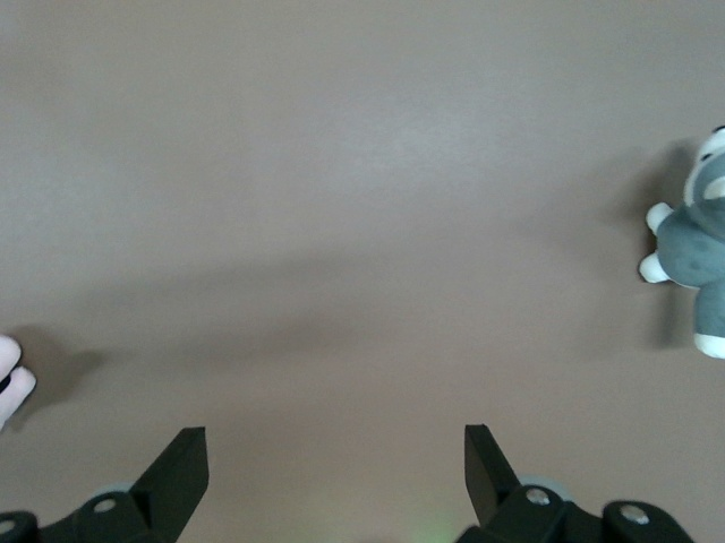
Input: Is distance camera to the surface at (603, 515) smaller than 20 centimetres? Yes or no?
Output: yes
Input: So is the surface at (254, 95) further from the camera than 44 centimetres, would you say? Yes or no?
Output: yes
Input: The surface at (503, 346) is how far from the camera?
Output: 64.5 centimetres
Input: Any idea how far the surface at (254, 95) is from the surface at (525, 313)?
Output: 48.4 centimetres
